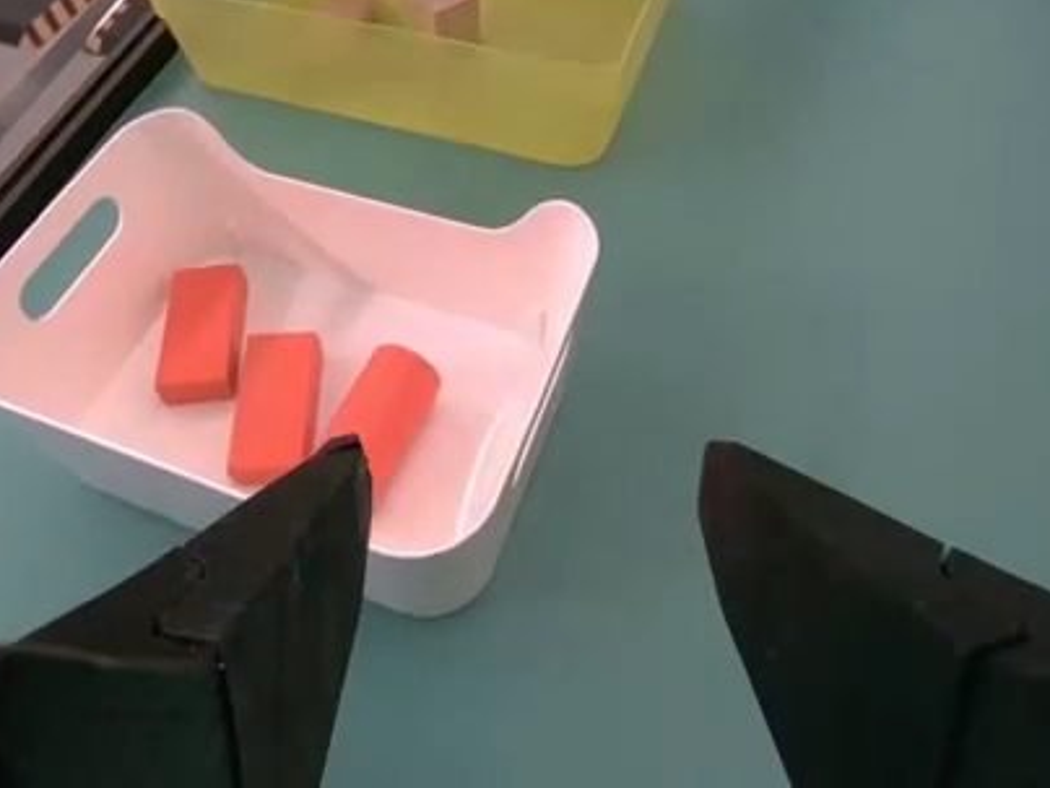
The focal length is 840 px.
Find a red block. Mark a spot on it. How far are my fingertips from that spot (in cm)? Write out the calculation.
Where the fingertips would meet: at (540, 474), depth ≈ 11.0 cm
Red block: at (274, 433), depth ≈ 32.1 cm
Forward = object depth - fingertip depth = 32.1 - 11.0 = 21.1 cm
Right of the fingertips ≈ -8.2 cm
Down from the fingertips ≈ 2.1 cm
Straight-line distance = √(forward² + right² + down²) = √(21.1² + (-8.2)² + 2.1²) = 22.7 cm
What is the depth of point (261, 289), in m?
0.38
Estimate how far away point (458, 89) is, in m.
0.40
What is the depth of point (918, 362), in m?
0.34
